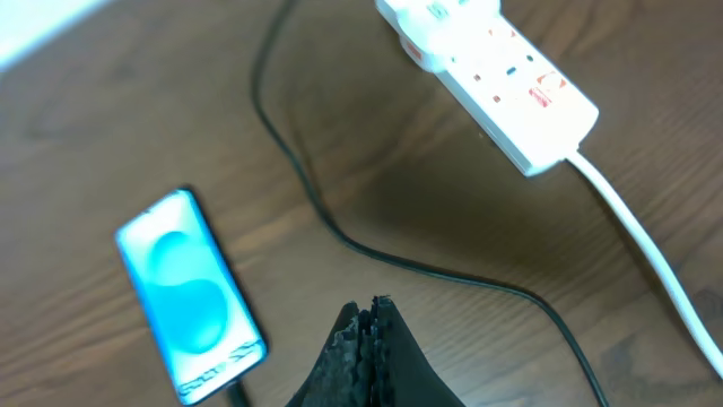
Measured from the camera, the point at (253,267) is 28 centimetres away.
The Euclidean distance from the point at (125,211) to the point at (488,187) measures 30 centimetres.
The camera is separated from the point at (185,325) by 27 centimetres.
The point at (120,167) is at a depth of 33 centimetres.
Of the point at (488,187) and the point at (125,211), the camera is closer to the point at (488,187).
Measured in 3D, the distance from the point at (649,332) to the point at (120,167) is 43 centimetres.
In the real scene, the point at (458,358) and the point at (253,267) are separated by 16 centimetres, point to point.
